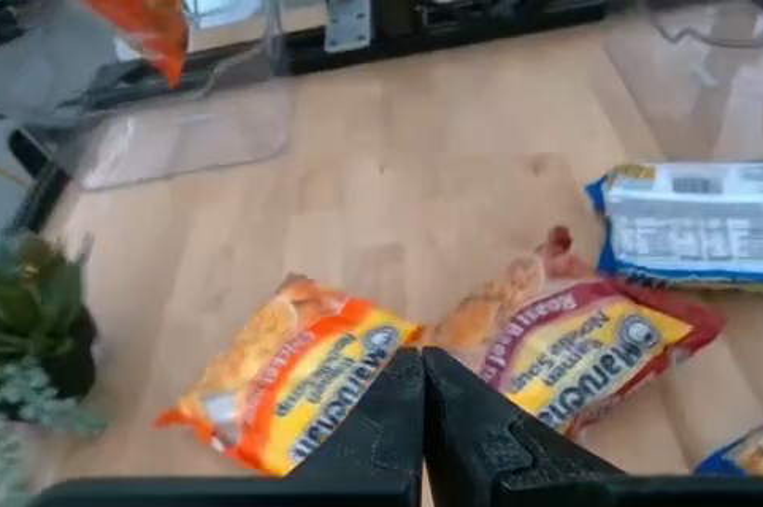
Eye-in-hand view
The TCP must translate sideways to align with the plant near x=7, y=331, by 22.5 centimetres to the left.
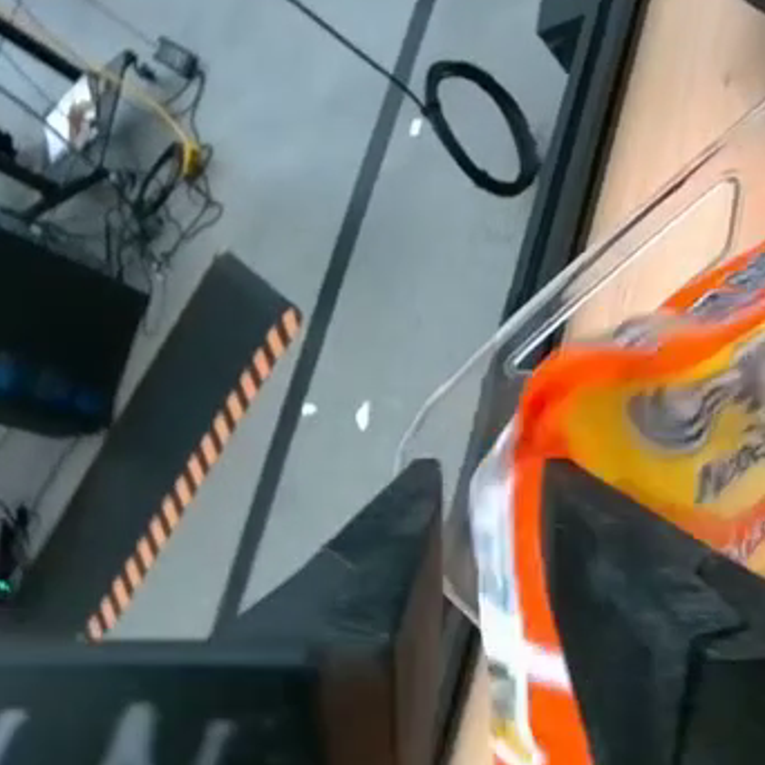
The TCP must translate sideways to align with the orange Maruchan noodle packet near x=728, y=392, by 4.2 centimetres to the right.
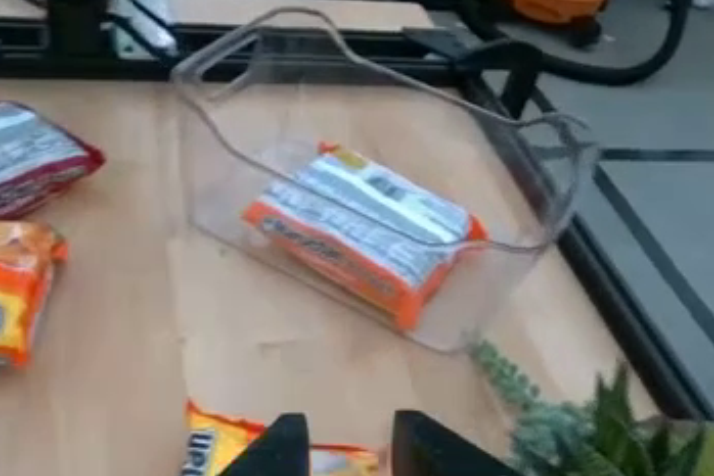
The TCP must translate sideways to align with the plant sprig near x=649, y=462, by 14.0 centimetres to the right.
